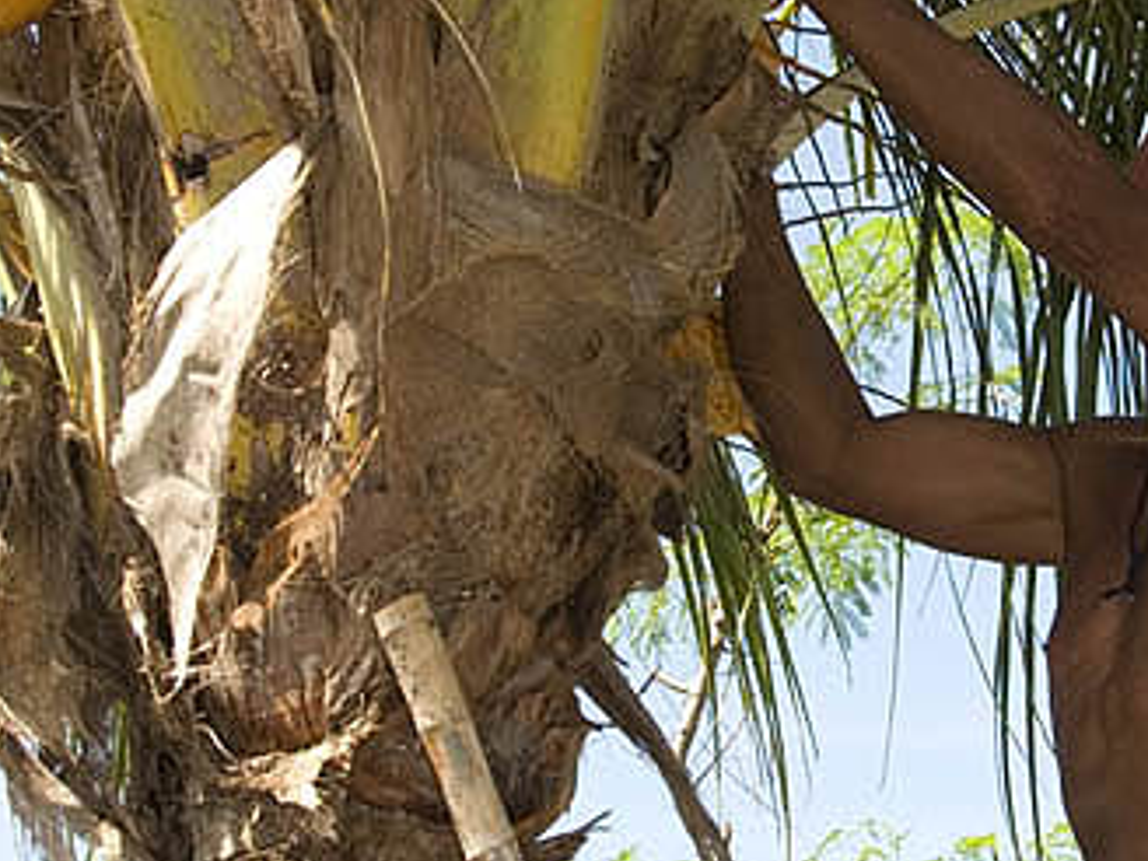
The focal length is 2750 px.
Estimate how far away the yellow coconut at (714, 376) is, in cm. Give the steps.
Edge pixels: (691, 318), (731, 438)
True size ≈ 13.9 cm
Apparent size = √((731 − 691)² + (438 − 318)²) = 126 px
Distance from the camera = focal length × true size / apparent size = 2750 × 13.9 / 126 = 303.4 cm
